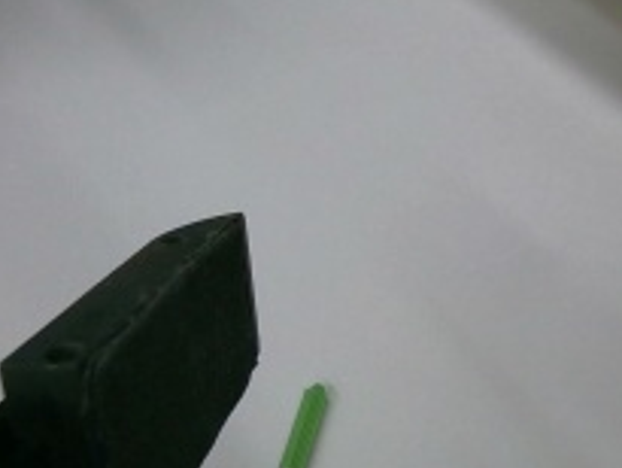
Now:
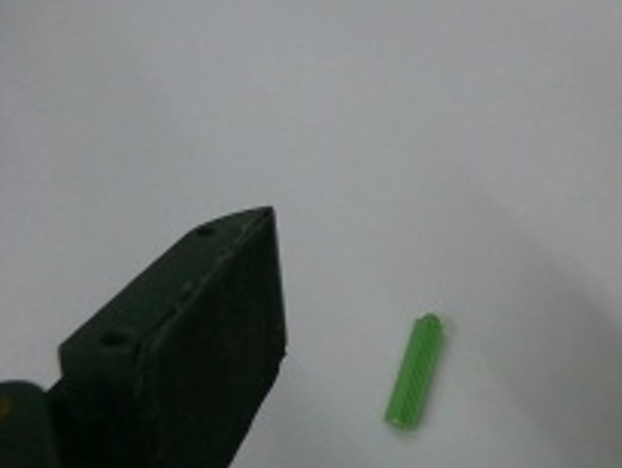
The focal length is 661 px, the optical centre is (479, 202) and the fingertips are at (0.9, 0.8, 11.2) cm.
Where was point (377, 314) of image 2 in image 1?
[272, 384]
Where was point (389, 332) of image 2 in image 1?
[283, 399]
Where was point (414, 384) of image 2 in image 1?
[302, 440]
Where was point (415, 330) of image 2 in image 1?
[305, 397]
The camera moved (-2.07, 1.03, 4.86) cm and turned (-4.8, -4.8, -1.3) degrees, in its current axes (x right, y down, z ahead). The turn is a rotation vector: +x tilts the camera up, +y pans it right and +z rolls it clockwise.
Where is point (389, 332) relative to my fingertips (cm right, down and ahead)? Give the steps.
Match in image 1: (283, 399)
Lens distortion: small
With the camera's turn undone = (283, 399) rotated by (4.8, 4.8, 1.3) degrees = (342, 333)
Parallax in x = 342 − 389 = -47 px
Pixels from centre = 342 − 479 = -137 px
Depth = (focal length × move right − pixels from centre × move ahead) ÷ parallax = (661 × (-2.07) − (-137) × 4.86) ÷ (-47) = (-1368.27 − (-665.82)) ÷ (-47) = -702.45 ÷ (-47) = 14.9 cm
Right of the camera = (x − centre x) × depth ÷ focal length = (389 − 479) × 14.9 ÷ 661 = -2.0 cm
Down from the camera = (y − centre y) × depth ÷ focal length = (332 − 202) × 14.9 ÷ 661 = 2.9 cm
From the fingertips = (right, down, depth) − fingertips = (-2.0, 2.9, 14.9) − (0.9, 0.8, 11.2) = (-2.9, 2.1, 3.7) cm
Between the fingers? no
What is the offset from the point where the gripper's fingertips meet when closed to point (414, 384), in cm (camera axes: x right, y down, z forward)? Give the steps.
Match in image 1: (302, 440)
Lens distortion: small
With the camera's turn undone = (302, 440) rotated by (4.8, 4.8, 1.3) degrees = (359, 372)
Parallax in x = 359 − 414 = -55 px
Pixels from centre = 359 − 479 = -120 px
Depth = (focal length × move right − pixels from centre × move ahead) ÷ parallax = (661 × (-2.07) − (-120) × 4.86) ÷ (-55) = (-1368.27 − (-583.2)) ÷ (-55) = -785.07 ÷ (-55) = 14.3 cm
Right of the camera = (x − centre x) × depth ÷ focal length = (414 − 479) × 14.3 ÷ 661 = -1.4 cm
Down from the camera = (y − centre y) × depth ÷ focal length = (384 − 202) × 14.3 ÷ 661 = 3.9 cm
From the fingertips = (right, down, depth) − fingertips = (-1.4, 3.9, 14.3) − (0.9, 0.8, 11.2) = (-2.3, 3.1, 3.1) cm
Between the fingers? no
